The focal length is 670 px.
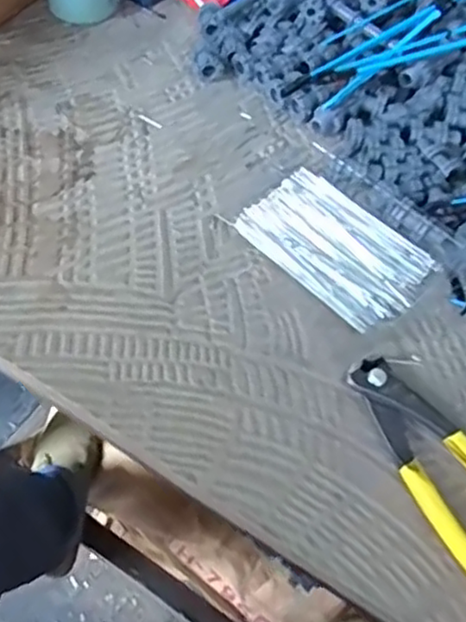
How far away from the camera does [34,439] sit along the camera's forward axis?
1006mm

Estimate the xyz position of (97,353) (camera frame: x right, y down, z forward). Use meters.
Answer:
(-0.084, 0.026, 0.412)

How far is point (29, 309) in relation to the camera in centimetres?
42.2

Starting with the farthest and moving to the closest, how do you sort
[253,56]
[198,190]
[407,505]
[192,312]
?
1. [253,56]
2. [198,190]
3. [192,312]
4. [407,505]

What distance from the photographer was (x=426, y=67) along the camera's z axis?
0.530 meters

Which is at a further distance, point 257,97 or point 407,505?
point 257,97

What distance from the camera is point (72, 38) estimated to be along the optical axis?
21.99 inches

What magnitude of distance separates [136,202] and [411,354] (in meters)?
0.212

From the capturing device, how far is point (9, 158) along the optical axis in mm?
483

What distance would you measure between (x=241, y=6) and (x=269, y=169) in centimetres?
17.0

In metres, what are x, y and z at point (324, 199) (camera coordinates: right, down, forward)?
(0.065, -0.081, 0.482)

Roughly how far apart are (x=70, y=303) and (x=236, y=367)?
0.114m

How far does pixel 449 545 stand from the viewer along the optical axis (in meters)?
0.374

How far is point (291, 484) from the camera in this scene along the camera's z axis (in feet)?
1.264

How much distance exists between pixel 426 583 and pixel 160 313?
0.680ft

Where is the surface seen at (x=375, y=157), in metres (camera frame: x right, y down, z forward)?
(0.104, -0.114, 0.493)

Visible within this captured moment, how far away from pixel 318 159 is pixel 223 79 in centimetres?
11.6

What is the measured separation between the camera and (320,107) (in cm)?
51.4

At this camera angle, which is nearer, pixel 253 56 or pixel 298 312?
pixel 298 312

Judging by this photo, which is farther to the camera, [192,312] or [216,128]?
[216,128]

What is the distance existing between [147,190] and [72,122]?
0.091m

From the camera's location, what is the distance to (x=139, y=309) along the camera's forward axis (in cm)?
43.1

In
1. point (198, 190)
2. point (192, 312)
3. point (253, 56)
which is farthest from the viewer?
point (253, 56)
